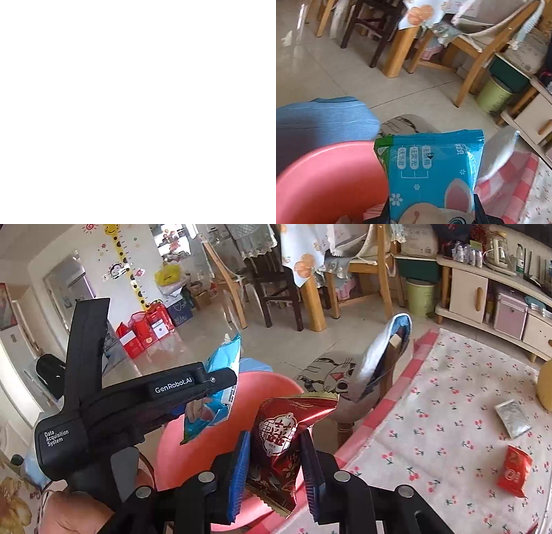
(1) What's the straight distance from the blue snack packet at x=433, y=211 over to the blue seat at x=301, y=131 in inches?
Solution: 8.5
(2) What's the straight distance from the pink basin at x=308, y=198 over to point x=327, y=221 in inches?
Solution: 3.7
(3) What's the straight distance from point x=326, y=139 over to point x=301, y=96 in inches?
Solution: 32.2
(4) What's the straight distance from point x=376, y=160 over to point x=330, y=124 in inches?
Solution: 4.0
